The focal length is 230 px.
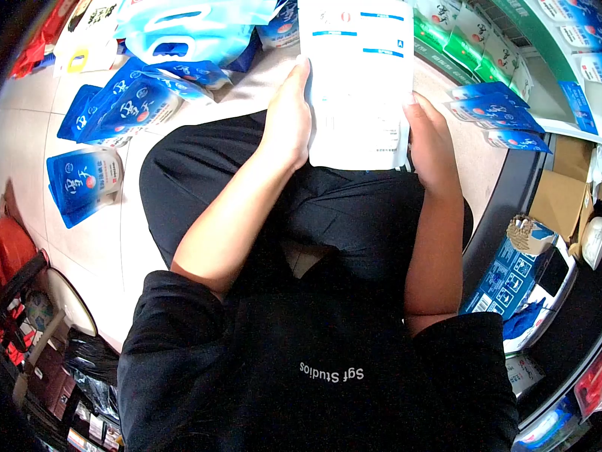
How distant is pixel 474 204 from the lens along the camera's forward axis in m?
0.516

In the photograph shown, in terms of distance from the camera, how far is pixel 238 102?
16.27 inches

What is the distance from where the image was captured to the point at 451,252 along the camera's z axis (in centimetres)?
23.6

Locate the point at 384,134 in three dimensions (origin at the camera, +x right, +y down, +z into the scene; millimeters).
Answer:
(83, -93, 210)

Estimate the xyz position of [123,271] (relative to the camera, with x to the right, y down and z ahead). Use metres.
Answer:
(-0.546, 0.131, 0.540)

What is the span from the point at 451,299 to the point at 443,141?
0.688ft

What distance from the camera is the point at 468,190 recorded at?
1.655ft

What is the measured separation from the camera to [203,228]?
0.245m

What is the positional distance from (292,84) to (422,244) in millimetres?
236

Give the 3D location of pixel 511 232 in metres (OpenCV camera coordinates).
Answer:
(0.456, 0.009, 0.350)

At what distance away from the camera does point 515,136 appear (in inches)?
13.58

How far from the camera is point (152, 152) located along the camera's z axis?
255mm

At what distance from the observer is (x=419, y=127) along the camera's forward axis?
190 millimetres

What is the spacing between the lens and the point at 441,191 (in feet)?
0.694

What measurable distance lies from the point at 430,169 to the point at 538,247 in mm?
344

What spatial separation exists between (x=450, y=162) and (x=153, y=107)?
0.477 m
